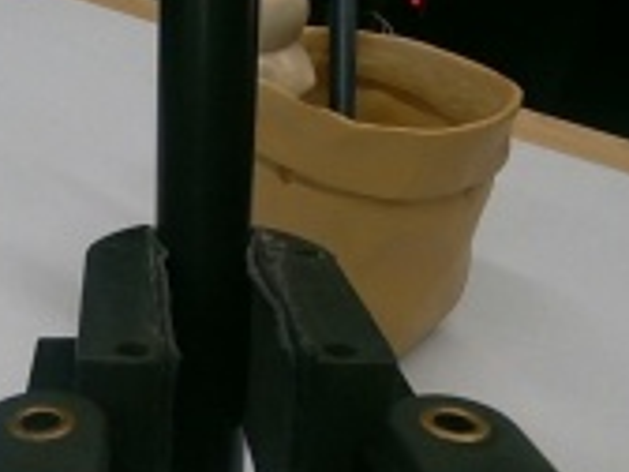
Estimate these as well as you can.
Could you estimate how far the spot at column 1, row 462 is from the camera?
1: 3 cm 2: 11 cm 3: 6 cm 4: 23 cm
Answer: 3
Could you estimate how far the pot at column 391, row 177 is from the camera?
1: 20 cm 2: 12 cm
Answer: 1
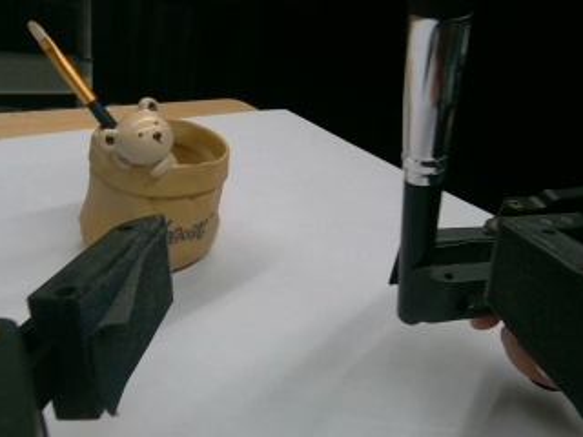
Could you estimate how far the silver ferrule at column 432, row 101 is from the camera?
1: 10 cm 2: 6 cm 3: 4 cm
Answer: 1
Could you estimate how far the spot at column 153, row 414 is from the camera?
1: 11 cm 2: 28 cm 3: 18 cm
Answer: 3
